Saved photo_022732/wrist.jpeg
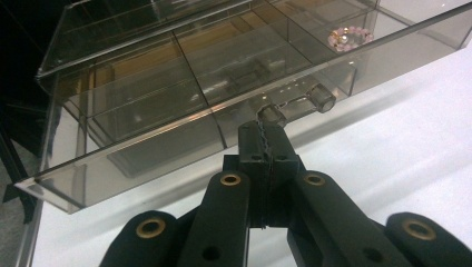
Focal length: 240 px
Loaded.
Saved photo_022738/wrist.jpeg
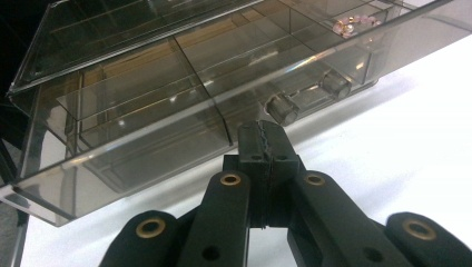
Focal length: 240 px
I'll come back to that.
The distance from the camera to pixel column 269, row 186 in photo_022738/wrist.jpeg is 8 cm.
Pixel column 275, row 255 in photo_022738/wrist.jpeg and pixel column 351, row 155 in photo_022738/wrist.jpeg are 9 cm apart.
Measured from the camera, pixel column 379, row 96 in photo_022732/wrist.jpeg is 22 cm away.
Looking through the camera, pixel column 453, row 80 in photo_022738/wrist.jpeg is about 20 cm away.
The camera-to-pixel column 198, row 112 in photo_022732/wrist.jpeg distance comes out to 10 cm.
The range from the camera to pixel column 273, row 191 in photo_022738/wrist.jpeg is 8 cm.
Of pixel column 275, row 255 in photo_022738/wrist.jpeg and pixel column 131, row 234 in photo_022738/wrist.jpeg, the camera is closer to pixel column 131, row 234 in photo_022738/wrist.jpeg.
